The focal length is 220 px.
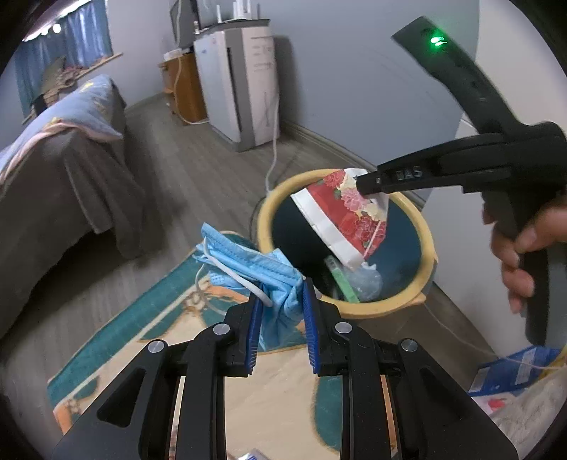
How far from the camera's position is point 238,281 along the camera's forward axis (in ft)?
0.375

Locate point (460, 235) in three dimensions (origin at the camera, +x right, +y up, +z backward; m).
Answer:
(0.389, -0.004, -0.365)

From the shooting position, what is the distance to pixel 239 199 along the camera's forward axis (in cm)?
73.2

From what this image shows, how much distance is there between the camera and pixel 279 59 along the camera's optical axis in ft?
2.434

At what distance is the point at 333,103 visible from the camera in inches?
27.02

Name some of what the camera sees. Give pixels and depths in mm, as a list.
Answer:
- white appliance (244, 85): 713 mm
- blue face mask (248, 265): 127 mm
- cup (345, 216): 200 mm
- green packet (342, 279): 421 mm
- bin (425, 233): 280 mm

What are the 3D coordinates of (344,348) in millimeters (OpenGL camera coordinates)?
(21, -40, -67)

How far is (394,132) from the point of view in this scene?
1.826 feet

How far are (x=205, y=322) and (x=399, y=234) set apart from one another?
1.101 ft

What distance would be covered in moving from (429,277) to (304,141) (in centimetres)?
85.3

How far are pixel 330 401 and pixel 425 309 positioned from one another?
1.373 feet

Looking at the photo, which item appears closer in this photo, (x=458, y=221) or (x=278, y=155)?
(x=458, y=221)

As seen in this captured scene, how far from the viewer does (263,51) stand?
0.638 meters

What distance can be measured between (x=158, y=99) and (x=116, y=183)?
7.972 ft

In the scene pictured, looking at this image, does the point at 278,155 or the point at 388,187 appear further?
the point at 278,155

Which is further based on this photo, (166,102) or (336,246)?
(166,102)

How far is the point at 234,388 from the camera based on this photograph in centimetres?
19.5

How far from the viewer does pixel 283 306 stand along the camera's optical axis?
0.113 meters
